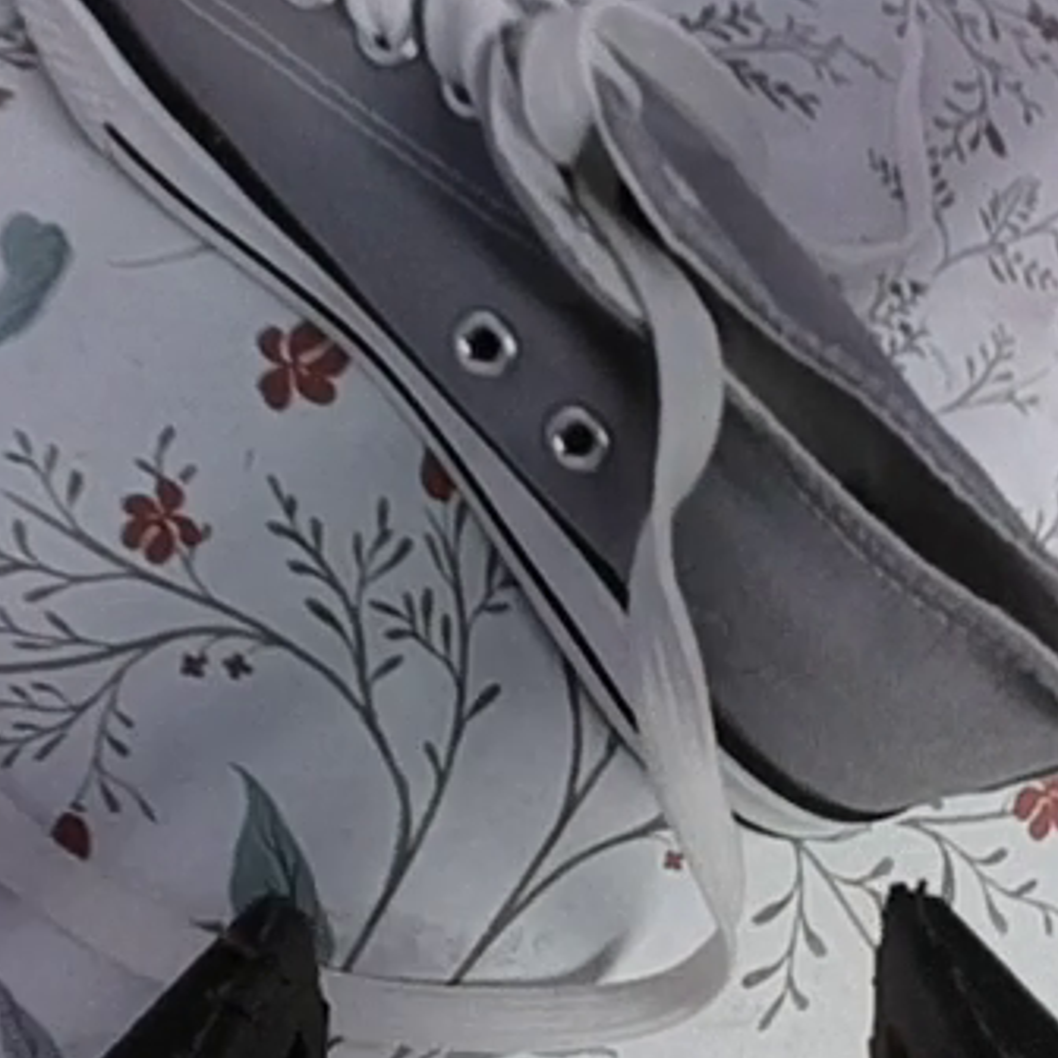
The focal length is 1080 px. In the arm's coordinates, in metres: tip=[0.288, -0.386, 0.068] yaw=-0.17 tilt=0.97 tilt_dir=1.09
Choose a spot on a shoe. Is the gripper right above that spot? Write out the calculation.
Shoe: pixel (284, 11)
Going straight down, the gripper lands at: (426, 928)
Gap right in the image ≈ -0.043 m
Gap up in the image ≈ 0.122 m
Image right, in the arm's axes = (cos(yaw), sin(yaw)) = (cos(-0.17), sin(-0.17)) = (0.986, -0.169)
Image up, in the arm's axes = (-sin(yaw), cos(yaw)) = (0.169, 0.986)
Move = gap right * image right + gap up * image up = -0.043 * (0.986, -0.169) + 0.122 * (0.169, 0.986) = (-0.022, 0.128) m
Goal = tip + move = (0.288, -0.386) + (-0.022, 0.128) = (0.266, -0.258) m
Distance to move = sqrt((-0.022)^2 + 0.128^2) = 0.130 m
Lined up (within 0.02 m)? 0.130 >= 0.02, so no
